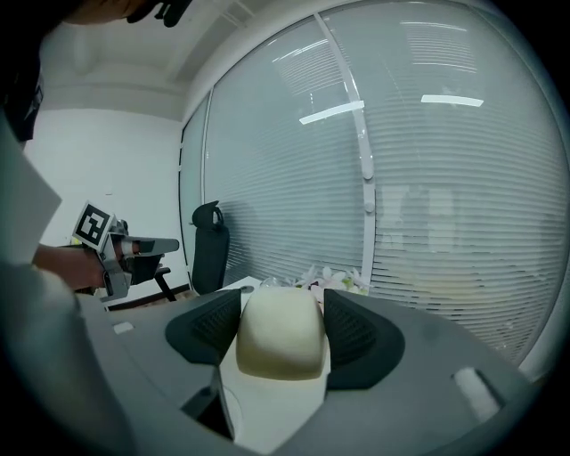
> Can you tell if the surface at 250,332 is closer to the camera than the surface at 326,273?
yes
> Let me know whether the surface at 237,306 is farther from the camera than 51 millimetres.
yes
> What distance is the pale rounded bun at 280,337 from the camera at? In millimetres, please. No need to be exact.
65 millimetres
